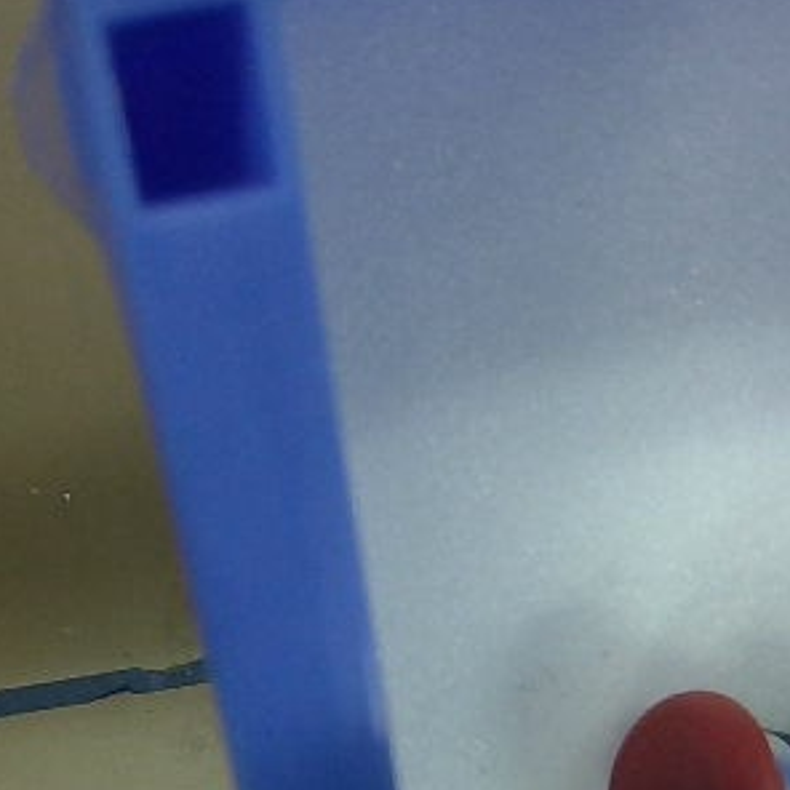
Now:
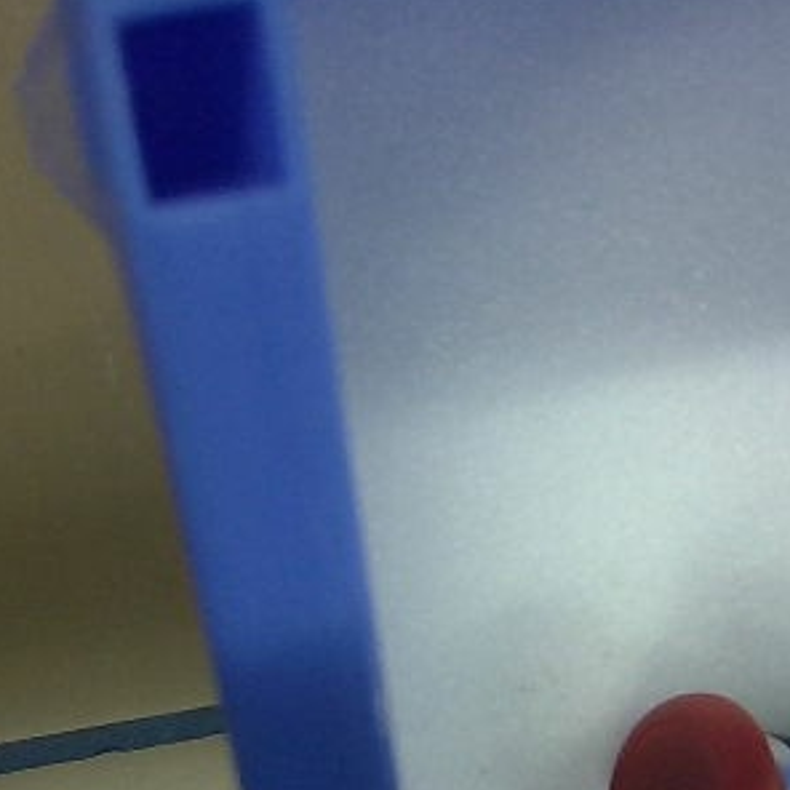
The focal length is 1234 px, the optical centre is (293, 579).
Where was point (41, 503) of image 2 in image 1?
out of view
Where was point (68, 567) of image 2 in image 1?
out of view
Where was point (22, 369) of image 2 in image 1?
out of view
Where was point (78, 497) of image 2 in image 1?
out of view
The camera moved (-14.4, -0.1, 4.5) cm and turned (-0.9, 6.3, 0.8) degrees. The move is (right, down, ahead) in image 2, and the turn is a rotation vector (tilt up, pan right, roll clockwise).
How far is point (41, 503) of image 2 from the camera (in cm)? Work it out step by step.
In image 1: out of view, so can't triangulate
Estimated depth ≈ 34.1 cm
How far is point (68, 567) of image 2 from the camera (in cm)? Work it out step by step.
In image 1: out of view, so can't triangulate
Estimated depth ≈ 34.8 cm
